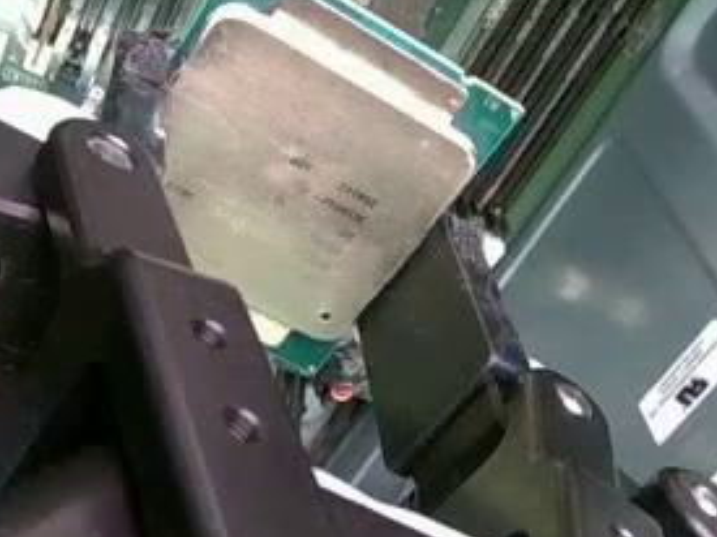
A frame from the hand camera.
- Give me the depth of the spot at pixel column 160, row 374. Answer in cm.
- Looks like 8.0 cm.
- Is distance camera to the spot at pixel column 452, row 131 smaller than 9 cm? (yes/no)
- No.
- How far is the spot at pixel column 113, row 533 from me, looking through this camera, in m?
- Close to 0.072 m.
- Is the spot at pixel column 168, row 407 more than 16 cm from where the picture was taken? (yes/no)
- No.
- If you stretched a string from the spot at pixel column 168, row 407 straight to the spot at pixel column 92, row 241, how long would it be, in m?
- Straight line: 0.024 m.
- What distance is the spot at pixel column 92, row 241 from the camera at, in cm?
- 9.5 cm from the camera.
